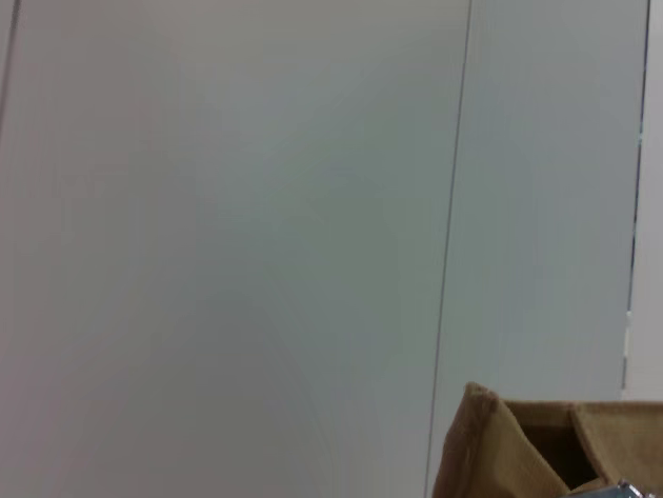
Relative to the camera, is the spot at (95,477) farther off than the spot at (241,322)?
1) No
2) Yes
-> 1) No
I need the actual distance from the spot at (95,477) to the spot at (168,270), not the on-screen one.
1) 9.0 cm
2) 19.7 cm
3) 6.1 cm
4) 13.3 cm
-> 4) 13.3 cm
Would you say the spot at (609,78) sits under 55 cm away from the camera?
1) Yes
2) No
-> 2) No
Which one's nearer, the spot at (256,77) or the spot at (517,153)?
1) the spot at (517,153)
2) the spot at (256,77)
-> 2) the spot at (256,77)
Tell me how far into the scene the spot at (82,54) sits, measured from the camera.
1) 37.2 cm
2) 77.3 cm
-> 1) 37.2 cm
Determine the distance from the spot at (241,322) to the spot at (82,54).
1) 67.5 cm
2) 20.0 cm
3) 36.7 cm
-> 2) 20.0 cm
